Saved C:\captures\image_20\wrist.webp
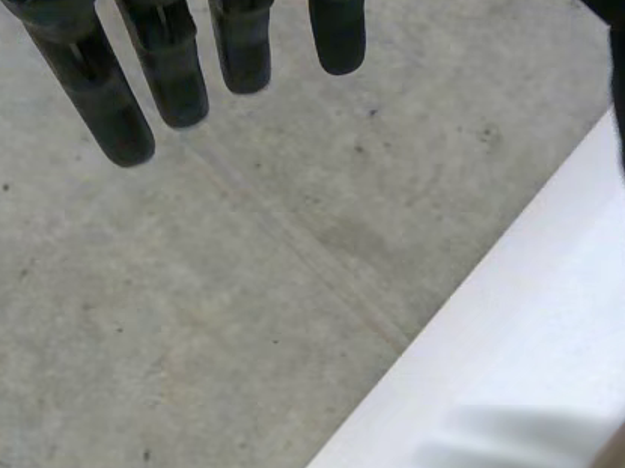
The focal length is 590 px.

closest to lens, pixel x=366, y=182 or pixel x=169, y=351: pixel x=169, y=351
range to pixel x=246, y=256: 50 centimeters
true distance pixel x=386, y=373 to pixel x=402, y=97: 26 centimeters
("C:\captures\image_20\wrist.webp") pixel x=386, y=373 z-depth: 50 centimeters
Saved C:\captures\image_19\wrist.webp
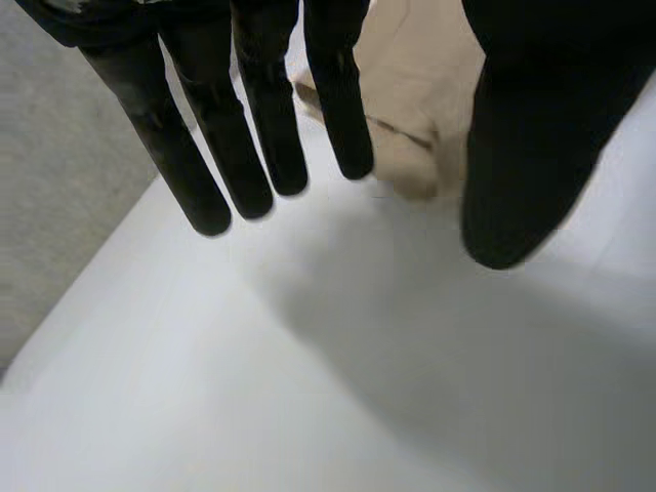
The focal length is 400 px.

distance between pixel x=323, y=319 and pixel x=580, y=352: 10 centimeters
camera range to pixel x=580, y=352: 11 centimeters
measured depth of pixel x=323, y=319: 18 centimeters
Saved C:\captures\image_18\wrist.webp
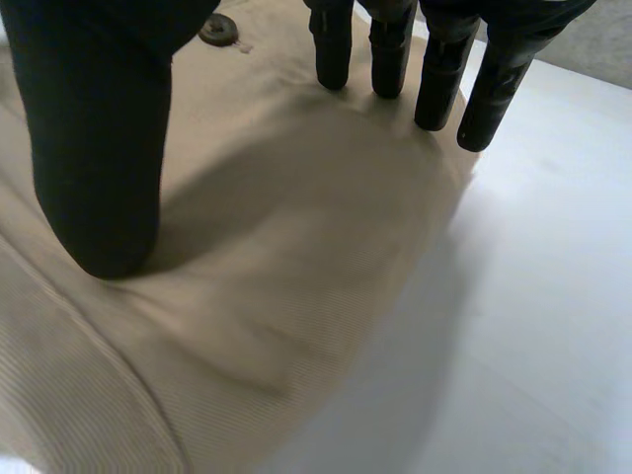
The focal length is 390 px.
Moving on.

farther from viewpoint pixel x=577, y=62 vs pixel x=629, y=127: pixel x=577, y=62
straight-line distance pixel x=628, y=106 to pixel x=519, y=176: 24 centimeters
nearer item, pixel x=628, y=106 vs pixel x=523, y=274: pixel x=523, y=274
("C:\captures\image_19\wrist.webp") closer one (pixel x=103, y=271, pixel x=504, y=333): pixel x=504, y=333
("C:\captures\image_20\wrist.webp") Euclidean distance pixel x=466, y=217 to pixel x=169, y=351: 29 centimeters
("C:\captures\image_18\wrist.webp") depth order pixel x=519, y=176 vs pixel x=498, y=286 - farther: pixel x=519, y=176
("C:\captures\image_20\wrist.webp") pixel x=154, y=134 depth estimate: 50 centimeters
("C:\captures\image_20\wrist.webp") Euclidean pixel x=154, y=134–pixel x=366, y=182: 18 centimeters
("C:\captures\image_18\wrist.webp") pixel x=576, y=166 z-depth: 34 centimeters
